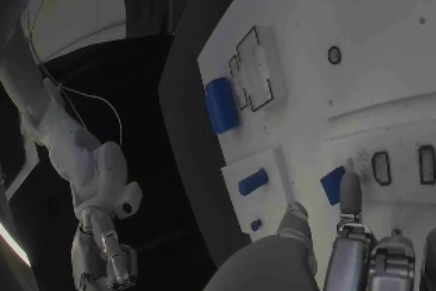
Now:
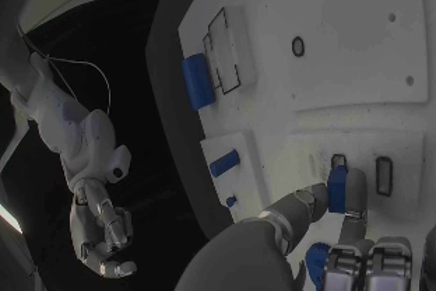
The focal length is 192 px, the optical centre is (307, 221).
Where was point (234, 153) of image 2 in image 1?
[261, 172]
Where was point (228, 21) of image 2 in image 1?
[260, 39]
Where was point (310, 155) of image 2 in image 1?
[350, 159]
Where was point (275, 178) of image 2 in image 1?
[307, 191]
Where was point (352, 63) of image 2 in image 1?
[390, 63]
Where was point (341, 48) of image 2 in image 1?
[378, 51]
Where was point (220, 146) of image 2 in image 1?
[244, 168]
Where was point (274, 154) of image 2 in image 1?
[306, 168]
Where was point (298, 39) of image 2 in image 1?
[334, 48]
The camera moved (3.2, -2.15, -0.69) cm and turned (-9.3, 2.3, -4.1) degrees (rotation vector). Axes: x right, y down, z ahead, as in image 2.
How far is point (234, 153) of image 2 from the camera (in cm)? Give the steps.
In image 1: (261, 172)
Lens distortion: too large to triangulate
Depth ≈ 22.7 cm
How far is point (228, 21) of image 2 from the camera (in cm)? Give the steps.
In image 1: (260, 39)
Lens distortion: too large to triangulate
Depth ≈ 13.3 cm
